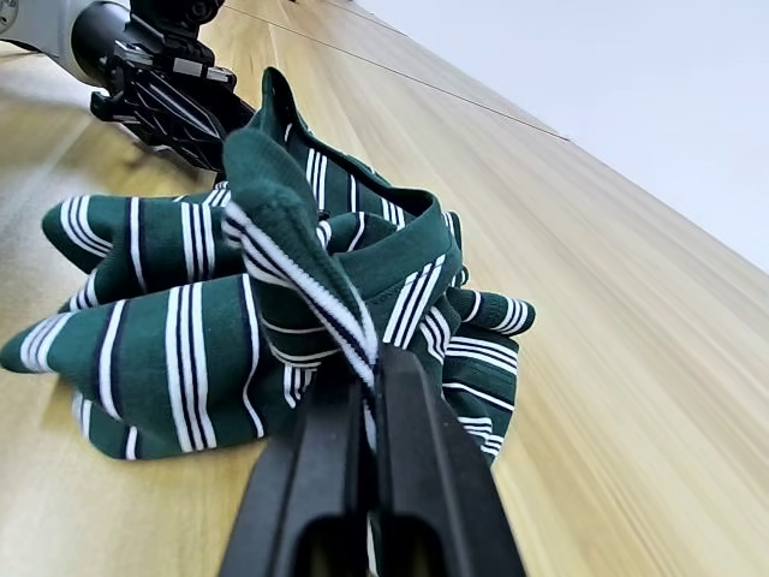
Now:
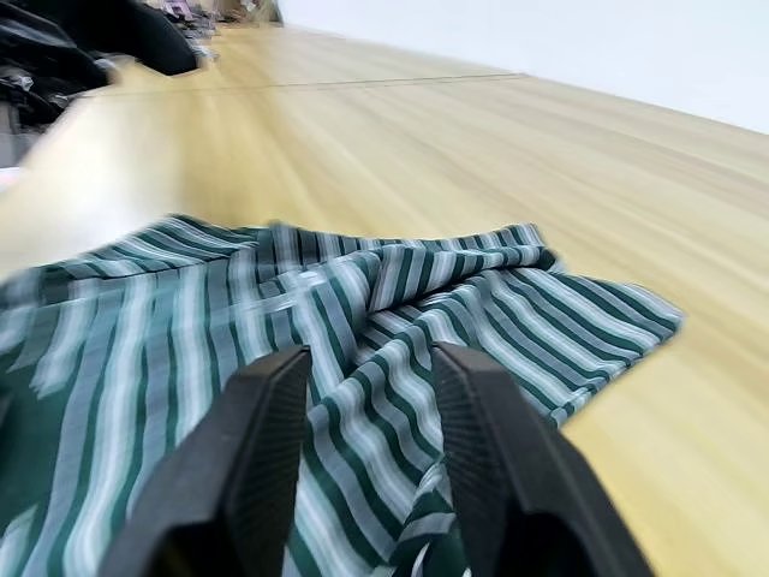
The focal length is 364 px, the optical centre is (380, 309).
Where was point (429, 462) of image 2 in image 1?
hidden
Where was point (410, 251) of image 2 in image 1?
moved
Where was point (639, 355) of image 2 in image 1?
moved
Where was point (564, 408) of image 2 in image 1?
hidden
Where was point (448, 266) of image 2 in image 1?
moved
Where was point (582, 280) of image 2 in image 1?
moved
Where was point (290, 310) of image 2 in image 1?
moved
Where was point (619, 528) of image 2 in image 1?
on the gripper
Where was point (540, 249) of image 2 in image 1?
moved
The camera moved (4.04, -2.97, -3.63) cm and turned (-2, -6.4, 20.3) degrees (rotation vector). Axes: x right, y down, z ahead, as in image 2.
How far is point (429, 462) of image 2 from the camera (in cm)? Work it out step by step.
In image 1: hidden, so can't triangulate
Estimated depth ≈ 15.2 cm
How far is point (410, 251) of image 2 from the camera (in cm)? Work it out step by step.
In image 1: it moved, so can't triangulate
Estimated depth ≈ 22.1 cm
